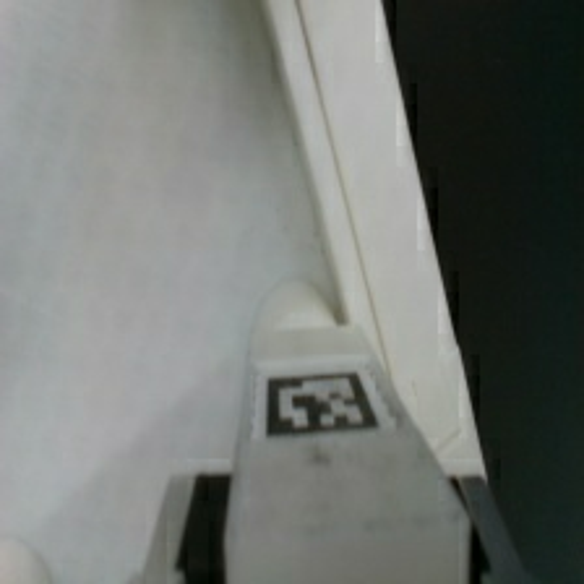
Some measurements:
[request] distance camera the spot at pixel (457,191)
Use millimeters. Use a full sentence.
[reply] The distance from the camera to the spot at pixel (457,191) is 152 millimeters.
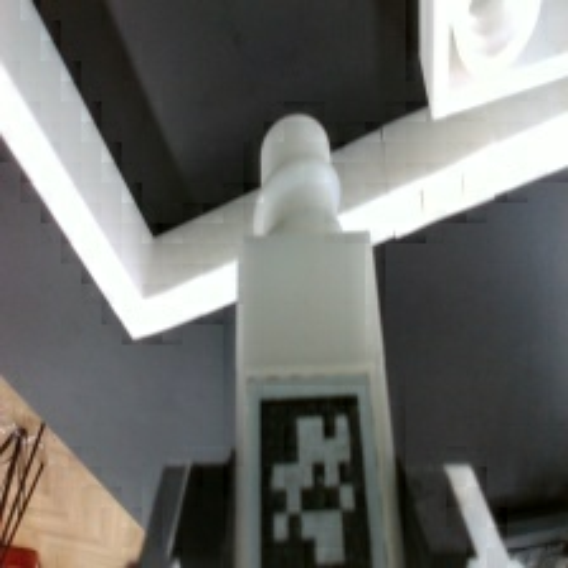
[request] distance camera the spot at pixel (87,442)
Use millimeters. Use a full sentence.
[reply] The distance from the camera to the spot at pixel (87,442) is 392 millimeters.
